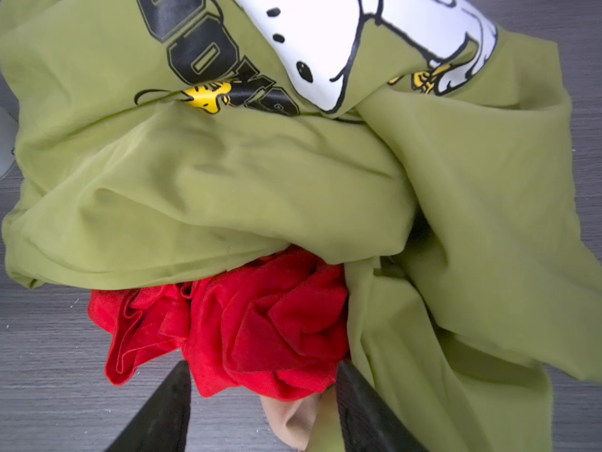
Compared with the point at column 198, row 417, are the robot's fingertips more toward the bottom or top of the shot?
The robot's fingertips are closer to the top edge than the point at column 198, row 417.
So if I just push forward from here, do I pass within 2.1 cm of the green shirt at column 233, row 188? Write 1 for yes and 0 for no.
0
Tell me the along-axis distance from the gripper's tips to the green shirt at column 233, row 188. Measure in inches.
That'd be 2.4 in.
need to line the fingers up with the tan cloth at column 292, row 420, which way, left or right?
Pretty sure it's right.
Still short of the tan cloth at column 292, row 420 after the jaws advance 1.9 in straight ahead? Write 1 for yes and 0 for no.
0
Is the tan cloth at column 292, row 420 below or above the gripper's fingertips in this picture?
In the picture, the tan cloth at column 292, row 420 is below the gripper's fingertips.
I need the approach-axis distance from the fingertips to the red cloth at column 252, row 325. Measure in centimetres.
3.1 cm ahead.
